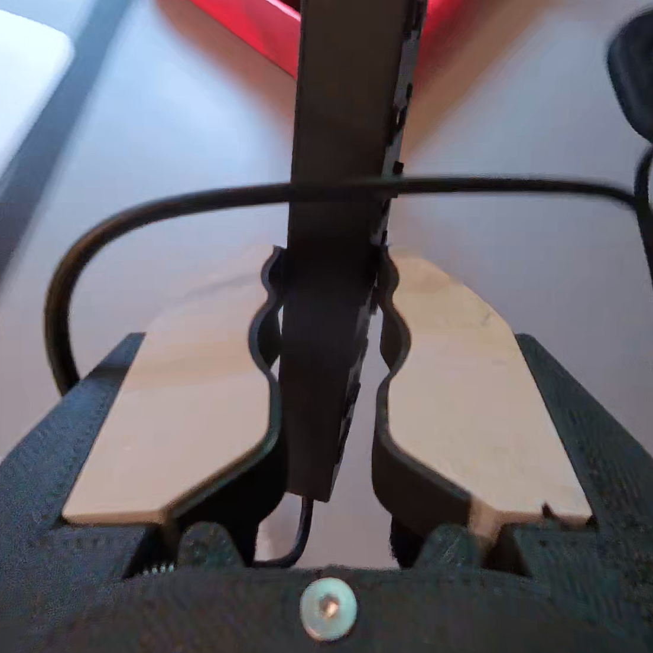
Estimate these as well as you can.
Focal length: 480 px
Q1. Please compare the black USB hub at [350, 158] and the grey table at [194, 109] and say which is nearer to the camera.
A1. black USB hub

Q2. Depth-wise, the spot at pixel [431, 269] or the spot at pixel [252, 97]: which comes first?
A2. spot at pixel [431, 269]

Q3. How much distance separates the camera from the spot at pixel [454, 434] in centimeters?
A3. 7.5

Q4. The spot at pixel [167, 208] vs the spot at pixel [450, 41]: is the first one farther from the camera?
A4. no

Q5. I'm checking: the spot at pixel [468, 163] further than 20 cm from the camera?
A5. yes

Q6. Depth to the spot at pixel [228, 367], please. Use centimeters.
A6. 8.7

